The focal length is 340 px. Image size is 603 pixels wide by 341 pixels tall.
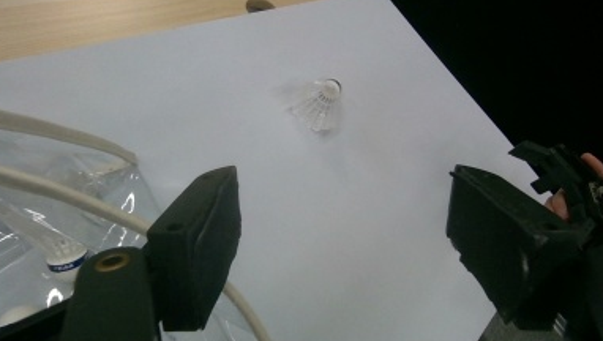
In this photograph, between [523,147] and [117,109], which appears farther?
[523,147]

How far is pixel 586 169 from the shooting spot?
0.377 meters

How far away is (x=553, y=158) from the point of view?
14.88 inches

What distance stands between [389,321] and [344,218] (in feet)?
0.378

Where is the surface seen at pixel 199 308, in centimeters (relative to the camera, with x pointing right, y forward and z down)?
(-2.0, 6.9, 2.8)

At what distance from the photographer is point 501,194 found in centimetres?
8.1

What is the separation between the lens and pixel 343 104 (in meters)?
0.459

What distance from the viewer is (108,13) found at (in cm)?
39.4

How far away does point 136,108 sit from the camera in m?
0.348

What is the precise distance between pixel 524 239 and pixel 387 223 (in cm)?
34.5

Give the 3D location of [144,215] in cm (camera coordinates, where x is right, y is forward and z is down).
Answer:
(-13.9, 30.7, 4.0)

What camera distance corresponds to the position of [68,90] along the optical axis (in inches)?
12.96

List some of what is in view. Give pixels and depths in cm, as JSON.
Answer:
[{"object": "white shuttlecock", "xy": [316, 104], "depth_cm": 44.1}, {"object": "bag", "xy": [24, 209], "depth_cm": 27.5}]

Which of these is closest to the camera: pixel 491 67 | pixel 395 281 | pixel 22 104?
pixel 22 104

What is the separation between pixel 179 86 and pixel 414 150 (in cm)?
31.3

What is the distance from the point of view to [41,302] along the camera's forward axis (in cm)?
25.6

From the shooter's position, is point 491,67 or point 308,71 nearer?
point 308,71

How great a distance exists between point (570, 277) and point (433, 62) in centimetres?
58.2
